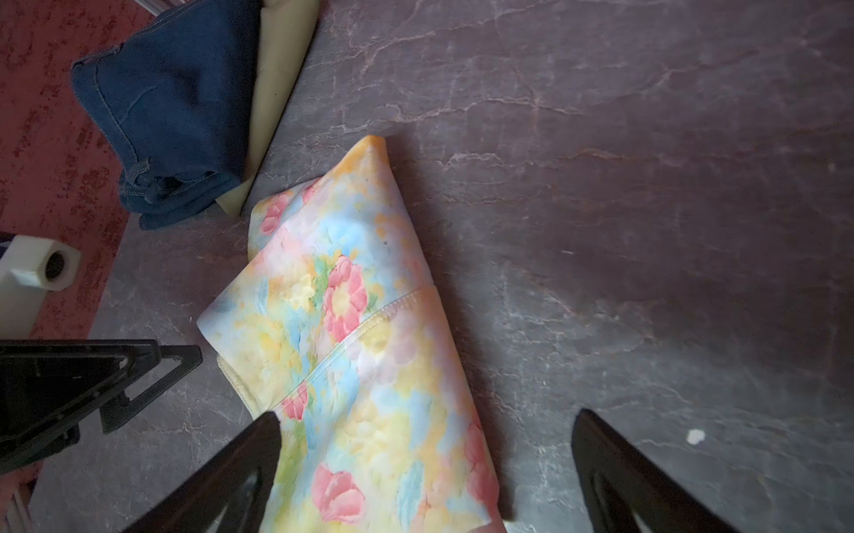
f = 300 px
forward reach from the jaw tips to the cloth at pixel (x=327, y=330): 9.4 cm
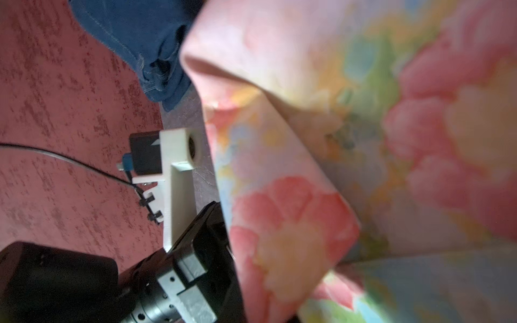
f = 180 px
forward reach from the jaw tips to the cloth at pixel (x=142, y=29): 16.3 cm
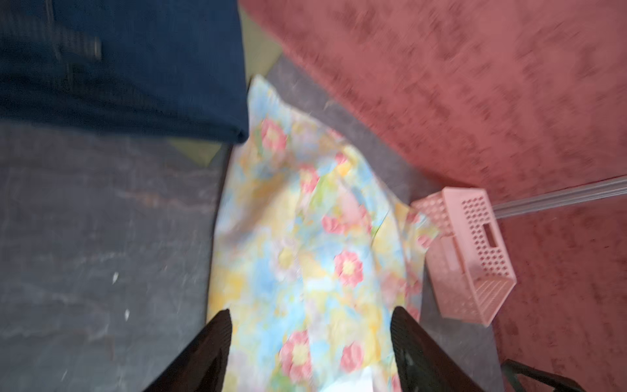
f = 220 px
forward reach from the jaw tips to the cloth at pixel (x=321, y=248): 17.3 cm
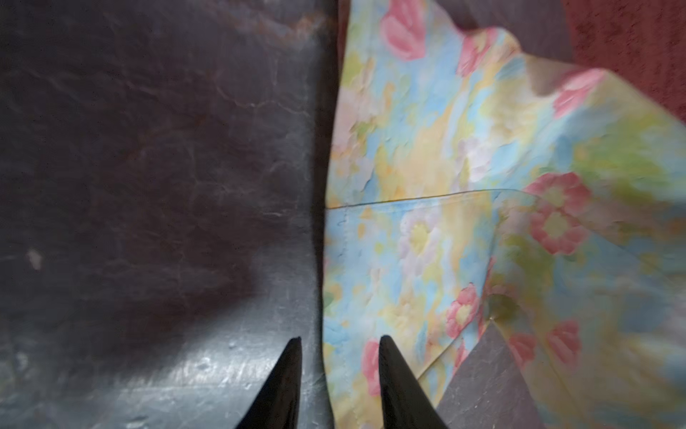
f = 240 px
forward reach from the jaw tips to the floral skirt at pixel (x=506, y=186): 13.5 cm
